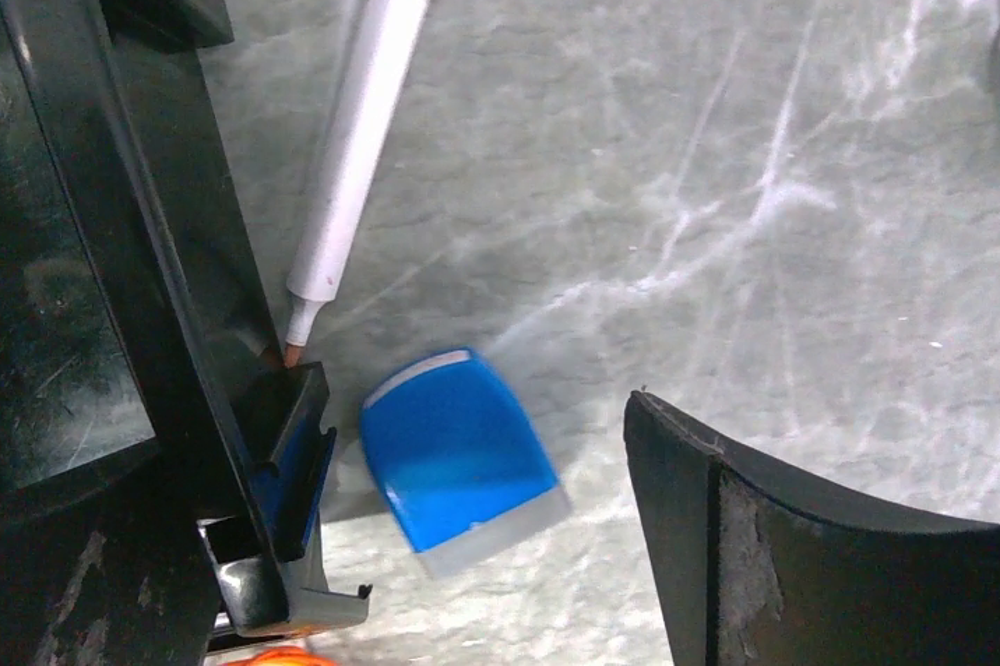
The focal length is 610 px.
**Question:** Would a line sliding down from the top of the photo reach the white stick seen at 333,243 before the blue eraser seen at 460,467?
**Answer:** yes

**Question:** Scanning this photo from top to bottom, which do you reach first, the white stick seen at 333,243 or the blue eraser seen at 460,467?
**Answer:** the white stick

